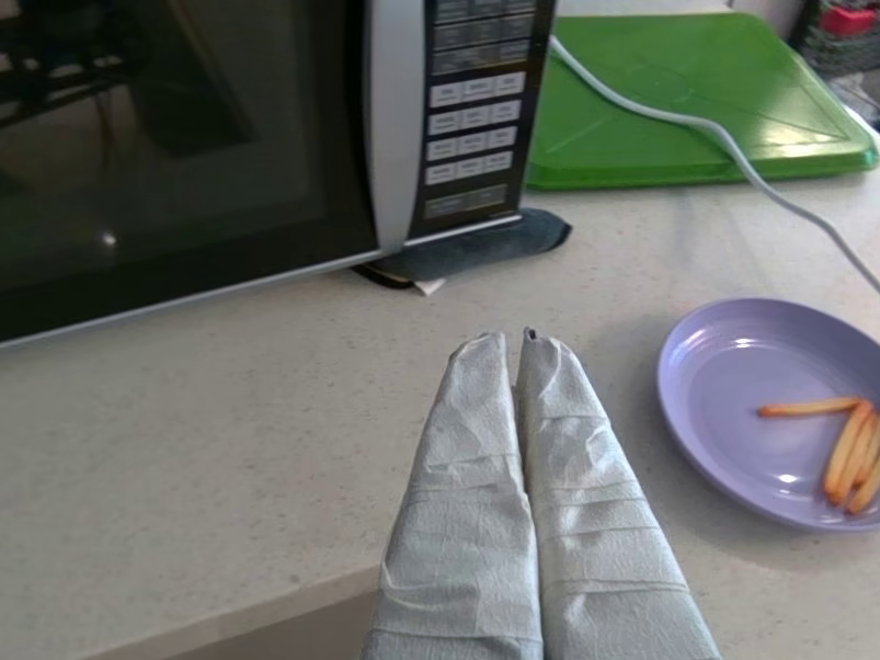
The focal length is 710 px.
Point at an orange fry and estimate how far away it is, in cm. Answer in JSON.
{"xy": [783, 409], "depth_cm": 50.3}
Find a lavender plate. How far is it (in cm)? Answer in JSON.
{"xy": [758, 352], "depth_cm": 53.5}
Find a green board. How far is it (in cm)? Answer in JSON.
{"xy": [699, 64], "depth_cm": 75.4}
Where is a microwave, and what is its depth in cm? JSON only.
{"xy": [37, 168], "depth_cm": 37.2}
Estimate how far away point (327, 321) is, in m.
0.520
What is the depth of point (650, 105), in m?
0.699
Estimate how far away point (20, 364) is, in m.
0.480
